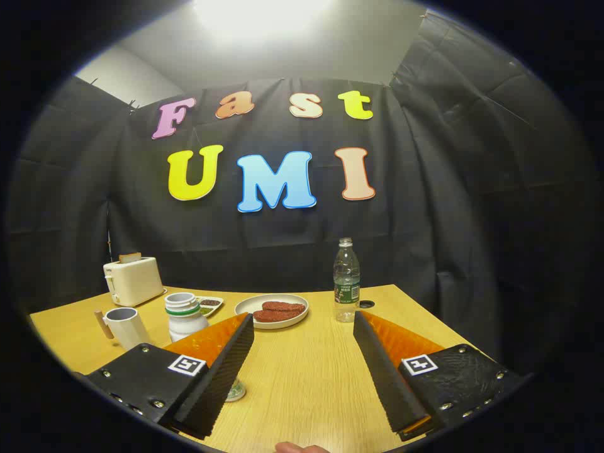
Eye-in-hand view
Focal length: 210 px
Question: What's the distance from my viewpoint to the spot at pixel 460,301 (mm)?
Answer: About 664 mm.

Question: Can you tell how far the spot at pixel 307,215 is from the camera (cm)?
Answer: About 89.2 cm.

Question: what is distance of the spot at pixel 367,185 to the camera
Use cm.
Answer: About 90.3 cm.

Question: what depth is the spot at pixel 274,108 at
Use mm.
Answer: About 927 mm.

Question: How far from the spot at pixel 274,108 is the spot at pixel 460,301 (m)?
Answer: About 1.429 m.

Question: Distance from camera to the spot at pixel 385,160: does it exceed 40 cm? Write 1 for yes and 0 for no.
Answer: 1

